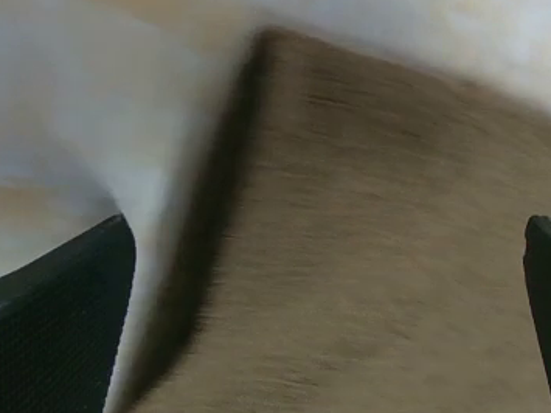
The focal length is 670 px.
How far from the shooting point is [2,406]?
0.10m

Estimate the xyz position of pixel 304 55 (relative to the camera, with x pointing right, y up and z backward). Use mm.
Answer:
(7, 35, -152)

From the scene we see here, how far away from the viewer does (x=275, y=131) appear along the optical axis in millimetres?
158

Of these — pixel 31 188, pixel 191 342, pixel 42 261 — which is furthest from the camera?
pixel 191 342

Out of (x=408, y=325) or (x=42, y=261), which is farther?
(x=408, y=325)

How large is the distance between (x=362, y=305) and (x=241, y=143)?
68 millimetres

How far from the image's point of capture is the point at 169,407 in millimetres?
186

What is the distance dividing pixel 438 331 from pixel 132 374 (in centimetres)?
9.7

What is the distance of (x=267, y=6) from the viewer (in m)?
0.14

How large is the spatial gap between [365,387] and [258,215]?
7.9 centimetres

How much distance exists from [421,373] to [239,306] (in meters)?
0.08

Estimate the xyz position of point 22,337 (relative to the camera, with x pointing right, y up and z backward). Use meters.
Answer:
(-0.036, -0.018, -0.100)

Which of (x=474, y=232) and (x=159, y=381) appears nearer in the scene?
(x=159, y=381)

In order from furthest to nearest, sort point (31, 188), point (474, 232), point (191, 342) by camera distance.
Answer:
point (474, 232), point (191, 342), point (31, 188)

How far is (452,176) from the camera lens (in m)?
0.19

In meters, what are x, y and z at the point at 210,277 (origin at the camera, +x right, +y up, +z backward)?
(-0.016, -0.017, -0.171)

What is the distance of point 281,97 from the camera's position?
0.15 m

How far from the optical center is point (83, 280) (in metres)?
0.12

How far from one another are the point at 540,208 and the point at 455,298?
4.0 centimetres

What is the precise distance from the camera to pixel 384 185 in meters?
0.18

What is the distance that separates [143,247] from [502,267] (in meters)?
0.12

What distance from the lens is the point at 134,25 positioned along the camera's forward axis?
135 mm

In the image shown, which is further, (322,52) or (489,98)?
(489,98)
